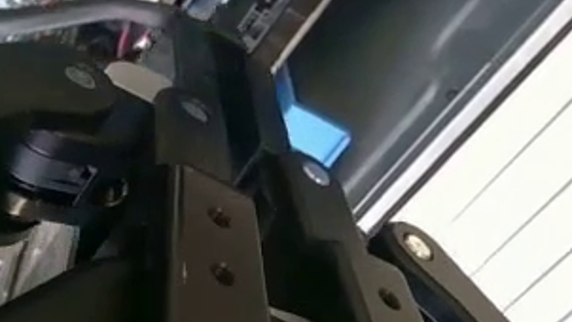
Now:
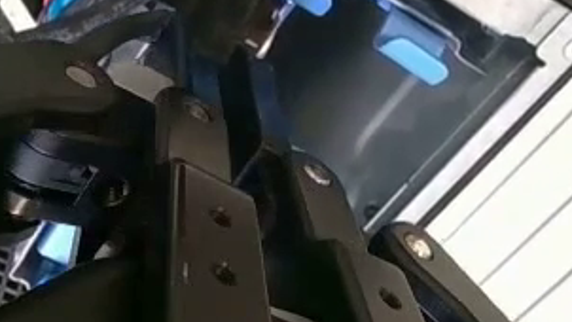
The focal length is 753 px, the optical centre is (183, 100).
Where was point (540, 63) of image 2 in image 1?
out of view
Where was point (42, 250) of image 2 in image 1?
hidden
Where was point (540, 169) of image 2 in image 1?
out of view
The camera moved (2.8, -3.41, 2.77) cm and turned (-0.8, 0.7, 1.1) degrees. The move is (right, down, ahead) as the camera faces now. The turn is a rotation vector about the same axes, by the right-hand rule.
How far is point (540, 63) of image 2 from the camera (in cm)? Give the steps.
Same point in image 1: out of view, so can't triangulate
Depth ≈ 15.1 cm
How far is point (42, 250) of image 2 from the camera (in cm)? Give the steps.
Same point in image 1: hidden, so can't triangulate
Depth ≈ 18.9 cm
